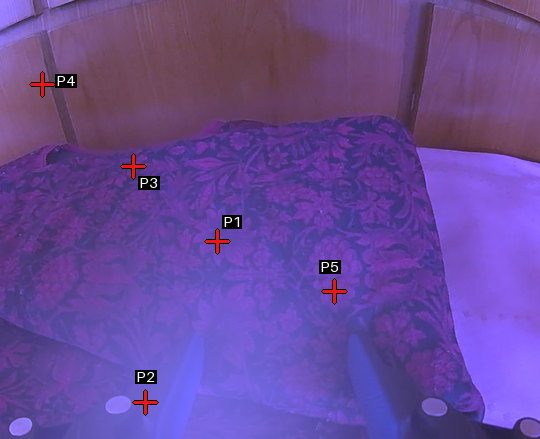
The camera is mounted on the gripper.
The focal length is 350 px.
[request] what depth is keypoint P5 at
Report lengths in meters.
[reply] 0.120
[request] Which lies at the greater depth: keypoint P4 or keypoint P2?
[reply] keypoint P4
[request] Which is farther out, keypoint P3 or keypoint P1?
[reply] keypoint P3
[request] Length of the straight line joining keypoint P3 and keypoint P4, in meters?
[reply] 0.245
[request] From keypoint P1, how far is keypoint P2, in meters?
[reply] 0.078
